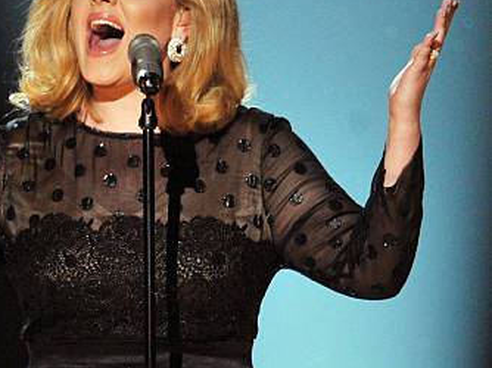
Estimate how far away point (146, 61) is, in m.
11.703
